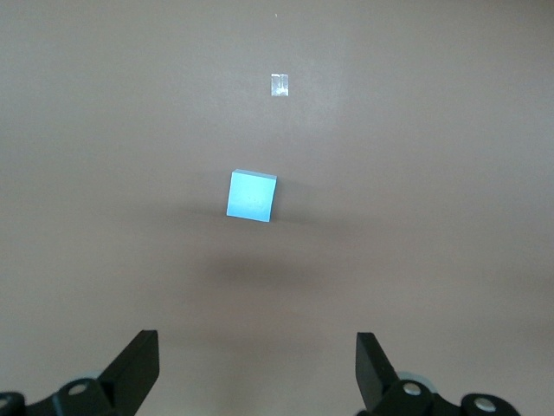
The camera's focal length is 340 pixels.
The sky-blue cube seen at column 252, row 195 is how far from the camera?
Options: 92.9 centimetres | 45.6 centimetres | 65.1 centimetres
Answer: 45.6 centimetres
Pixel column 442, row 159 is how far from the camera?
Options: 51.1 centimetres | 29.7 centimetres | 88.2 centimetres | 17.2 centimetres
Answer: 51.1 centimetres
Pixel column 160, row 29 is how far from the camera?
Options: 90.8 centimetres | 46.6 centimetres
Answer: 46.6 centimetres
